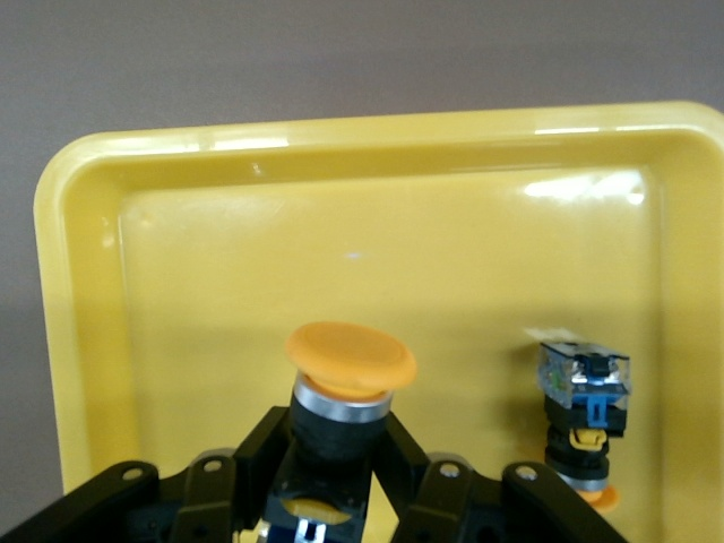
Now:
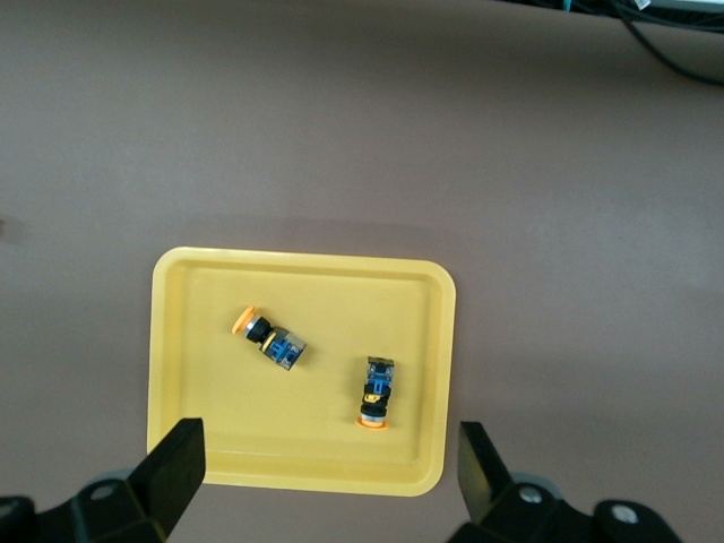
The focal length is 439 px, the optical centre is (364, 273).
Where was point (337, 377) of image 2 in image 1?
[476, 394]
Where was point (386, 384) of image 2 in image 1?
[614, 401]
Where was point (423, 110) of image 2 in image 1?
out of view
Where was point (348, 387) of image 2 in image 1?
[503, 412]
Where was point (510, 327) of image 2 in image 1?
out of view
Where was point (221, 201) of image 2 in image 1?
[179, 39]
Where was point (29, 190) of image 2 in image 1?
out of view
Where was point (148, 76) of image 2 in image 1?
out of view
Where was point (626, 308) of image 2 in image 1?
out of view
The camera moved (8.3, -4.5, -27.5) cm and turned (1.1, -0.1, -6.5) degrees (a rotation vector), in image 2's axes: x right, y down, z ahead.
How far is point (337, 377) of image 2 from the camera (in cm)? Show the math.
Match in image 1: (476, 394)
Lens distortion: small
Without the rotation = (476, 394) rotated by (-1.1, 0.1, 6.5) degrees = (462, 415)
Shift in x = 462 - 337 = 125 px
Pixels from centre = 462 - 364 = 98 px
Depth = (focal length · move right - pixels from centre · move ahead) / shift = (439 · 8.3 - 98 · (-27.5)) / 125 = (3643.7 - (-2695)) / 125 = 6338.7 / 125 = 50.7 cm
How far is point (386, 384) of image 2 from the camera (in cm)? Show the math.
Match in image 1: (614, 401)
Lens distortion: small
Without the rotation = (614, 401) rotated by (-1.1, 0.1, 6.5) degrees = (600, 438)
Shift in x = 600 - 386 = 214 px
Pixels from centre = 600 - 364 = 236 px
Depth = (focal length · move right - pixels from centre · move ahead) / shift = (439 · 8.3 - 236 · (-27.5)) / 214 = (3643.7 - (-6490)) / 214 = 10133.7 / 214 = 47.4 cm
